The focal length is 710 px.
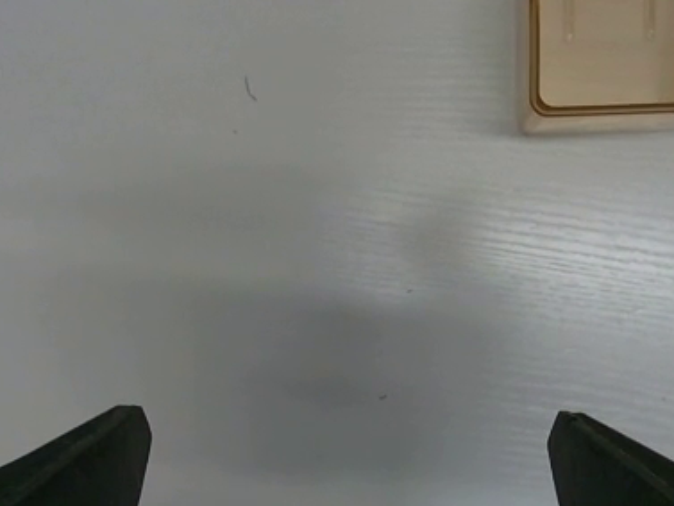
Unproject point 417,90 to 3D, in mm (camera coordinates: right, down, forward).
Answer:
(34, -67, 302)

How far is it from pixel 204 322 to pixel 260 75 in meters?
0.110

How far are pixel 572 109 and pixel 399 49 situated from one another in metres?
0.096

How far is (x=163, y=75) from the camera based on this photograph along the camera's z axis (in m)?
0.318

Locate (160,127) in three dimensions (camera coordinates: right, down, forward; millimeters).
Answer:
(-78, -54, 318)

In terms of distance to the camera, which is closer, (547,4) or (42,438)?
(547,4)

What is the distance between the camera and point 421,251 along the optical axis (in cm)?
30.3

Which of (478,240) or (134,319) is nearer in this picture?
(478,240)

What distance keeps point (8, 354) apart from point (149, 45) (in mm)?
156

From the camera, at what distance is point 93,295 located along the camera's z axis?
12.73 inches

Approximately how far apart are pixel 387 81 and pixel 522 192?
2.90 inches

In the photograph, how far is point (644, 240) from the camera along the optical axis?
11.40 inches

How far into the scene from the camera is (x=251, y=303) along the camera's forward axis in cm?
31.3

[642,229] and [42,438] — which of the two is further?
[42,438]

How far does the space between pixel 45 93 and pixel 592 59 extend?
0.776ft

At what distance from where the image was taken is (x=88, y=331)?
0.324m

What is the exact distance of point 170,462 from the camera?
0.319m

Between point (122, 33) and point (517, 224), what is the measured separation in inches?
7.49

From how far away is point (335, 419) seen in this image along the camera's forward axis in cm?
30.8

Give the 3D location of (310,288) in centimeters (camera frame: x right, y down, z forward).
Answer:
(-1.2, 1.6, 30.9)

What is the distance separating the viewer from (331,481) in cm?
30.9
